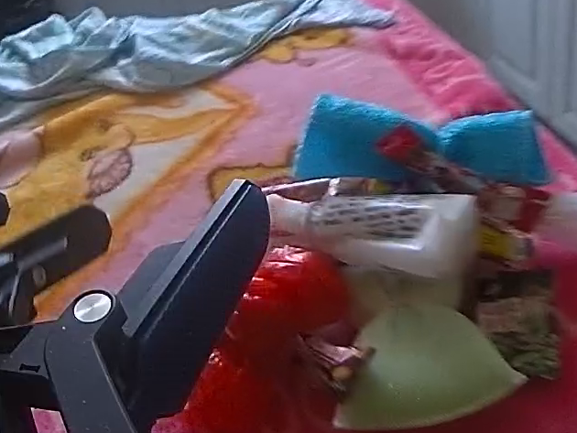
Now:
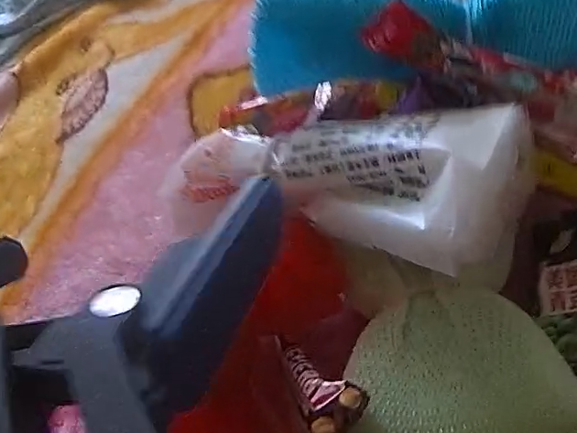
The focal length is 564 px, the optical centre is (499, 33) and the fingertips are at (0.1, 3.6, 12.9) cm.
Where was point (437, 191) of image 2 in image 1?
[426, 232]
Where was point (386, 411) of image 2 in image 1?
[380, 371]
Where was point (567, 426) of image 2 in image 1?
[497, 381]
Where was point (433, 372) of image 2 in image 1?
[412, 350]
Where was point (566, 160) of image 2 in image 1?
[500, 232]
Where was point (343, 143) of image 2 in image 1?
[366, 204]
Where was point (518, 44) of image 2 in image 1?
[473, 162]
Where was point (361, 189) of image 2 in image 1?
[371, 234]
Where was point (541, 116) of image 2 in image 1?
[485, 207]
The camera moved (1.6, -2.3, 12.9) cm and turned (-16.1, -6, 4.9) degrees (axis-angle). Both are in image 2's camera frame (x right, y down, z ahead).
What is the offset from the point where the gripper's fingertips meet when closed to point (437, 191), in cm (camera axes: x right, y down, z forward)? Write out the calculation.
Same point in image 1: (426, 232)
Lens distortion: too large to triangulate
Depth: about 15.7 cm
Right of the camera: about -1.8 cm
Down from the camera: about 4.6 cm
Offset = (right, down, depth) - fingertips = (-1.8, 4.6, 15.7) - (0.1, 3.6, 12.9) = (-1.9, 1.0, 2.8) cm
If I closed now, would that point be between the fingertips? no
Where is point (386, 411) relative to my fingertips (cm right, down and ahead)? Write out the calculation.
Same point in image 1: (380, 371)
Lens distortion: noticeable, but triangulation still works here
Without the rotation = (380, 371) rotated by (16.1, 6, -4.9) degrees = (470, 185)
Parallax in y = 185 - 411 = -226 px
Pixels from centre = 185 - 33 = 152 px
Depth = (focal length * move down - pixels from centre * move ahead) / parallax = (564 * (-2.3) - 152 * 12.9) / (-226) = (-1297.2 - 1960.8) / (-226) = -3258 / (-226) = 14.4 cm
Right of the camera: about -3.5 cm
Down from the camera: about 11.8 cm
Offset = (right, down, depth) - fingertips = (-3.5, 11.8, 14.4) - (0.1, 3.6, 12.9) = (-3.6, 8.2, 1.5) cm
If I closed now, would that point be between the fingertips? no
